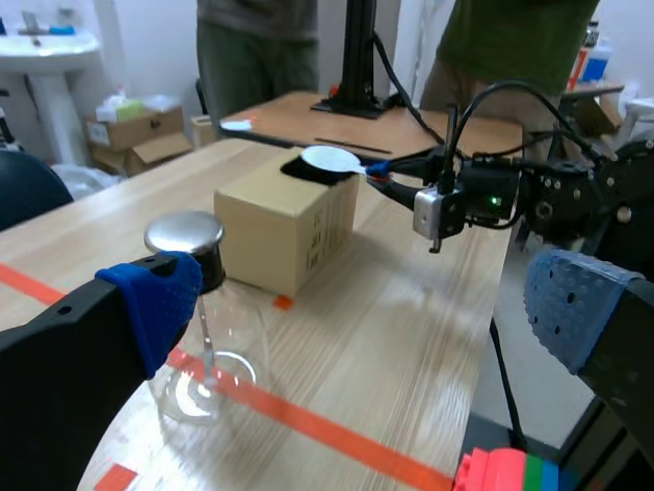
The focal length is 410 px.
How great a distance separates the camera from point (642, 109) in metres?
1.759

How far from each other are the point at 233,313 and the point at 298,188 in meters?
0.178

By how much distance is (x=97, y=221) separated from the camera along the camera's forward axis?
21.64 inches

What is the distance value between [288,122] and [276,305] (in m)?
0.644

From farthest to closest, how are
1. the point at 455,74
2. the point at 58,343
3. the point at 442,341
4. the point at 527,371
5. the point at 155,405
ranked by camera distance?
the point at 527,371, the point at 455,74, the point at 442,341, the point at 155,405, the point at 58,343

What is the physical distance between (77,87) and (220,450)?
8.013 ft

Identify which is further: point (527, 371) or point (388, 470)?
point (527, 371)

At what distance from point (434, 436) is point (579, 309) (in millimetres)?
265

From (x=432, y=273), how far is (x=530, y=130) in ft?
2.613

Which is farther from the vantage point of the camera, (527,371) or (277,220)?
(527,371)

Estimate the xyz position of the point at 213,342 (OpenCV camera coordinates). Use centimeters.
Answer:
(-7.9, 6.8, 28.5)

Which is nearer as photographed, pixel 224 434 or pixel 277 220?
pixel 224 434

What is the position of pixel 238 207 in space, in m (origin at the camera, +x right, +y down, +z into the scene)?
(-0.089, -0.038, 0.416)

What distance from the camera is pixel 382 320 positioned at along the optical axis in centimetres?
42.3

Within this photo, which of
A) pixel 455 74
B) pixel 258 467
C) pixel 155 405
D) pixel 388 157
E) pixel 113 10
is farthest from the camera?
pixel 113 10

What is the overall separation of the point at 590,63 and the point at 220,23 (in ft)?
5.518

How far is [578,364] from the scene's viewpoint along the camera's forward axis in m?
0.086

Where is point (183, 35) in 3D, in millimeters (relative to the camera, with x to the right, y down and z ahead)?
(-811, -1186, 2321)

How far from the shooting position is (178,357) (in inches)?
11.01

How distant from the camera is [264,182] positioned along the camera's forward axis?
0.436 metres

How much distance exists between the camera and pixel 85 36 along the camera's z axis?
2.113 metres

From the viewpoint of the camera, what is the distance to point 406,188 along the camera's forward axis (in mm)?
458

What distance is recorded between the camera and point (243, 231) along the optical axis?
1.402 feet
